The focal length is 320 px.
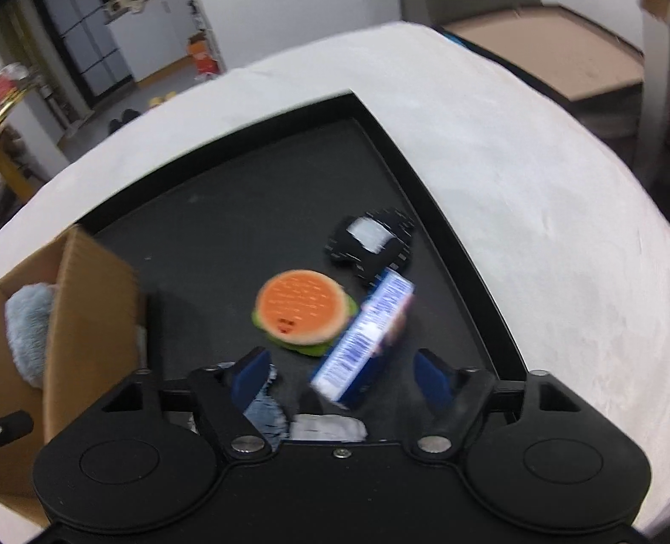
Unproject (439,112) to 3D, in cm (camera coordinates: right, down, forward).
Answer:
(10.8, -16.7, 29.1)

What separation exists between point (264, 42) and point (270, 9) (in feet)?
0.52

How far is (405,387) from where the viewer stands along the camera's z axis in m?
0.17

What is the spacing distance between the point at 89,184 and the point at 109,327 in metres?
0.39

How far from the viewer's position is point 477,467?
4.6 centimetres

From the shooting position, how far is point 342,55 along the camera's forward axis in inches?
16.37

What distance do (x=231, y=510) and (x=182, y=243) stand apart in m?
0.26

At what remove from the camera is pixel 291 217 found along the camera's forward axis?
9.71 inches

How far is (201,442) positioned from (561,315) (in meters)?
0.20

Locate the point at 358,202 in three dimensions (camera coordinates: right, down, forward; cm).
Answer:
(1.8, -5.4, 24.3)

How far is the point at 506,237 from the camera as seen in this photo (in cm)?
20.2

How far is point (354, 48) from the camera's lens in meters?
0.42

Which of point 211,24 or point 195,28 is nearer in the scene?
point 211,24

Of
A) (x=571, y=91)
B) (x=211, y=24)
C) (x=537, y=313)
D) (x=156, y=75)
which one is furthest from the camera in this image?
(x=156, y=75)

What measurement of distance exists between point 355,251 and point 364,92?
0.809 feet

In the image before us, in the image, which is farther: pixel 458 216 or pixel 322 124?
pixel 322 124

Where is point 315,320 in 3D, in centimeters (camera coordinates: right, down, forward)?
(-1.0, 2.5, 16.3)

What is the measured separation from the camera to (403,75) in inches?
13.70

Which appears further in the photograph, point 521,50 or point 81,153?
point 81,153

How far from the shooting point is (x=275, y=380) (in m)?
0.18

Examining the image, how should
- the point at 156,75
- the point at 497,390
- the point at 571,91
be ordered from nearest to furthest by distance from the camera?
the point at 497,390 → the point at 571,91 → the point at 156,75

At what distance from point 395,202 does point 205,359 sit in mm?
181

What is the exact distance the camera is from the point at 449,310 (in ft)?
0.63
